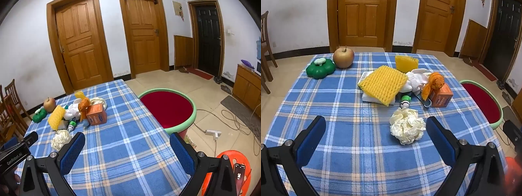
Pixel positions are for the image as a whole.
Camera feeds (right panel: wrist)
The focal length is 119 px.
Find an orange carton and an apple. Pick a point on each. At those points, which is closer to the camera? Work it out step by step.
Orange carton: at (441, 98), depth ≈ 24.0 cm
Apple: at (344, 58), depth ≈ 34.6 cm
Comparison: 24.0 < 34.6
Closer: orange carton
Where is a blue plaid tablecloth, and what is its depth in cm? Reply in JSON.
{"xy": [347, 148], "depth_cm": 17.3}
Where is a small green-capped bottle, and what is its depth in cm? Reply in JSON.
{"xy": [405, 102], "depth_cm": 24.7}
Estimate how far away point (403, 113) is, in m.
0.197
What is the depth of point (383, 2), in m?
1.553
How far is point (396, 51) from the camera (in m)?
1.904
